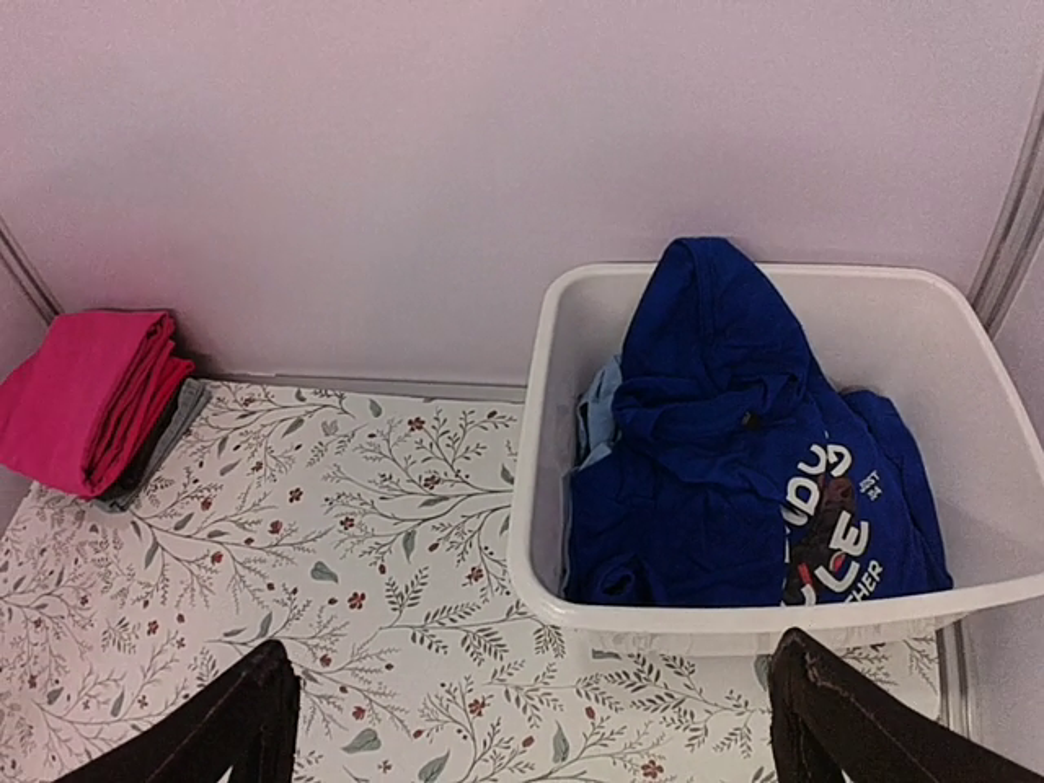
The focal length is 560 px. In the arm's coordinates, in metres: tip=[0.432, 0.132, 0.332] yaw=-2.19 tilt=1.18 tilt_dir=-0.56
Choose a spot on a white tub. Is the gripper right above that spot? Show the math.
White tub: pixel (539, 491)
Where the gripper would land: (597, 765)
Error right in the picture ≈ -0.018 m
Error up in the picture ≈ 0.142 m
Picture right, in the arm's axes = (cos(yaw), sin(yaw)) = (cos(-2.19), sin(-2.19)) = (-0.580, -0.814)
Picture up, in the arm's axes = (-sin(yaw), cos(yaw)) = (0.814, -0.580)
Move = error right * picture right + error up * picture up = -0.018 * (-0.580, -0.814) + 0.142 * (0.814, -0.580) = (0.126, -0.068) m
Goal = tip + move = (0.432, 0.132) + (0.126, -0.068) = (0.558, 0.064) m
Distance to move = sqrt(0.126^2 + (-0.068)^2) = 0.143 m
Lined up (within 0.02 m)? 0.143 >= 0.02, so no
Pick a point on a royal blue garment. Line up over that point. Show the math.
Royal blue garment: pixel (734, 459)
Where the gripper would land: (597, 765)
Error right in the picture ≈ 0.121 m
Error up in the picture ≈ 0.198 m
Picture right, in the arm's axes = (cos(yaw), sin(yaw)) = (cos(-2.19), sin(-2.19)) = (-0.580, -0.814)
Picture up, in the arm's axes = (-sin(yaw), cos(yaw)) = (0.814, -0.580)
Move = error right * picture right + error up * picture up = 0.121 * (-0.580, -0.814) + 0.198 * (0.814, -0.580) = (0.091, -0.213) m
Goal = tip + move = (0.432, 0.132) + (0.091, -0.213) = (0.523, -0.081) m
Distance to move = sqrt(0.091^2 + (-0.213)^2) = 0.232 m
Lined up before the move (within 0.02 m)? 0.232 >= 0.02, so no
